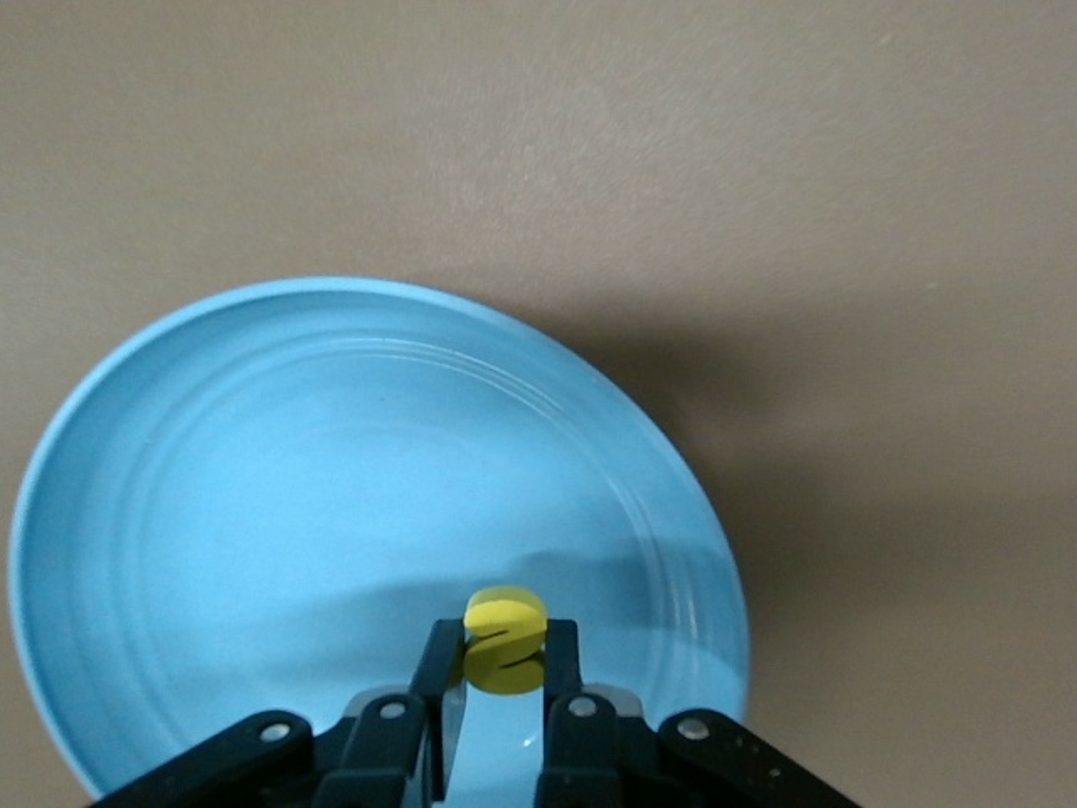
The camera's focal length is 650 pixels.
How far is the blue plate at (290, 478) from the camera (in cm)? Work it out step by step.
Actual size ≈ 17.8 cm
Opposite edges: (11, 559), (692, 476)
Apparent size = √((692 − 11)² + (559 − 476)²) = 686 px
Depth = focal length × actual size ÷ apparent size = 650 × 17.8 ÷ 686 = 16.9 cm
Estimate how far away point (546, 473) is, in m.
0.173
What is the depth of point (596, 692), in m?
0.129
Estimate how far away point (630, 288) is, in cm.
17.0
